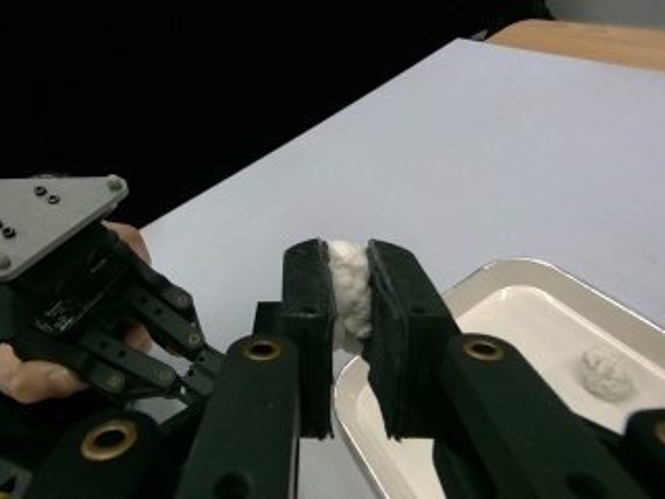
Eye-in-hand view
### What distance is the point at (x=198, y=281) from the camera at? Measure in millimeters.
Along the camera's viewing axis, the point at (x=198, y=281) is 411 millimeters out.

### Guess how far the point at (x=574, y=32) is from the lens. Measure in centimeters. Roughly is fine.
The point at (x=574, y=32) sits 54 centimeters from the camera.

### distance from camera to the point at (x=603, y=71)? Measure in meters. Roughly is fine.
The range from the camera to the point at (x=603, y=71) is 0.42 meters.

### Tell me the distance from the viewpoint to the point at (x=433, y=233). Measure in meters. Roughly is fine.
From where the picture was taken, the point at (x=433, y=233) is about 0.35 meters away.

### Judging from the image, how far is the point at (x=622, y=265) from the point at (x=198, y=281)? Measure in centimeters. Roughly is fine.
distance from the point at (x=622, y=265) to the point at (x=198, y=281) is roughly 32 centimeters

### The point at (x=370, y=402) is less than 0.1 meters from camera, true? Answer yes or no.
No

